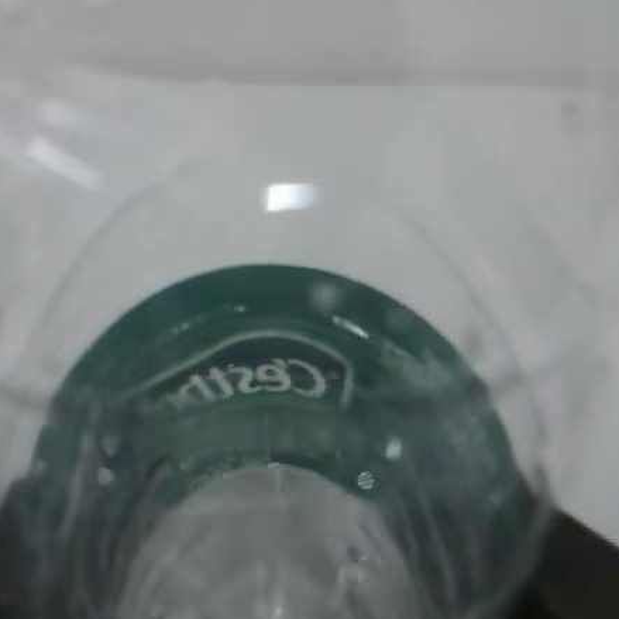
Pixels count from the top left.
**how far forward must the claw go to be level with the bottle at [319, 152]
Roughly is fine. Say it as you would aloud.**
twenty-one centimetres

**Is the bottle at [319, 152] further left than the gripper is? (Y/N)**
N

